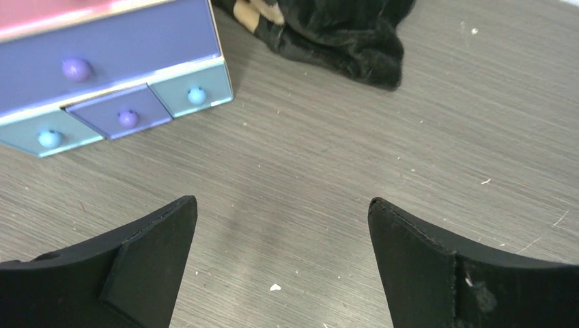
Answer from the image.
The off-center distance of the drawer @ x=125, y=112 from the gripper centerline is 6.2 in to the left.
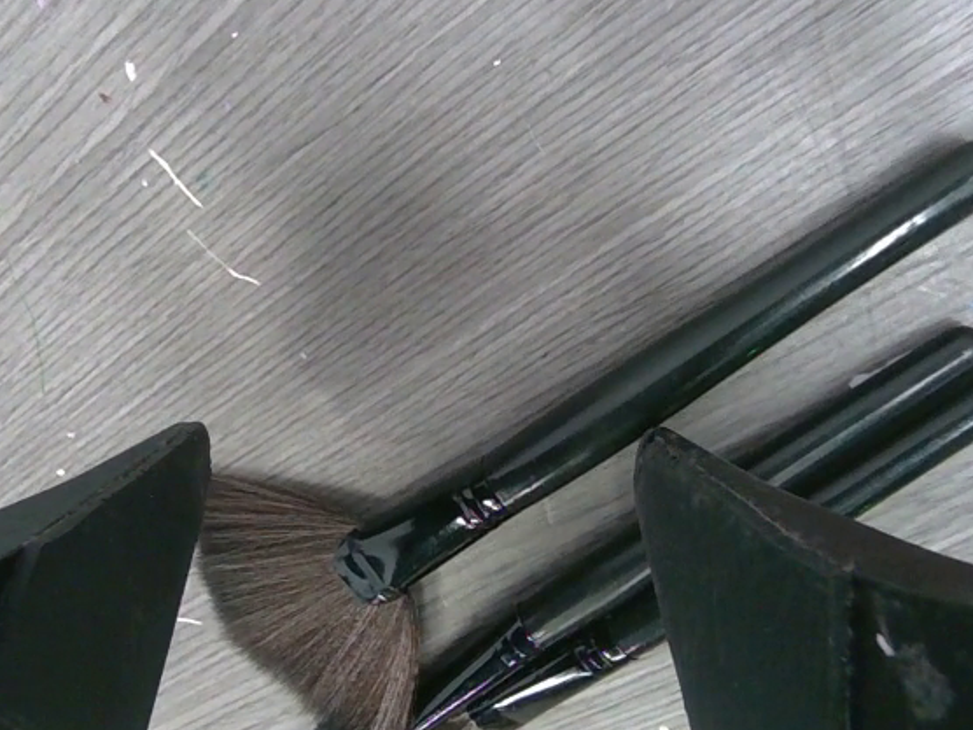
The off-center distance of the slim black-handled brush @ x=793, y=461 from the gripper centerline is 2.9 in to the right.
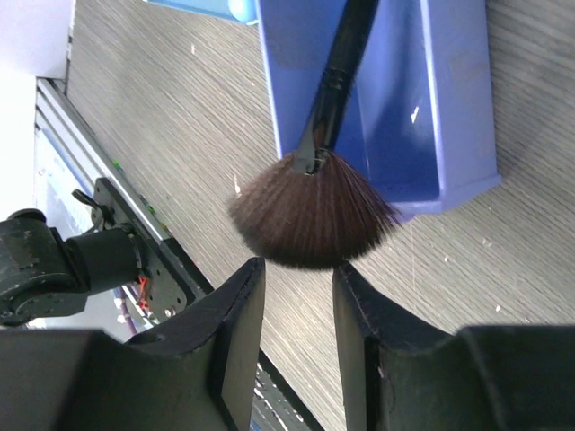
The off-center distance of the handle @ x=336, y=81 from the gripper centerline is 0.6 in to the right.
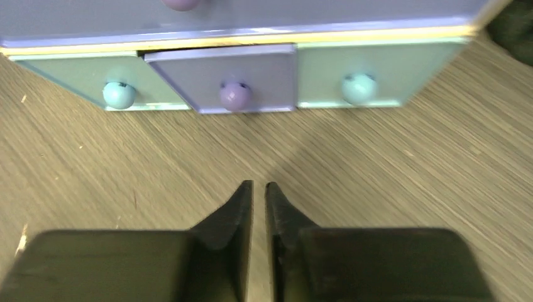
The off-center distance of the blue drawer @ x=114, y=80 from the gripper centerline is 3.5 in to the left.
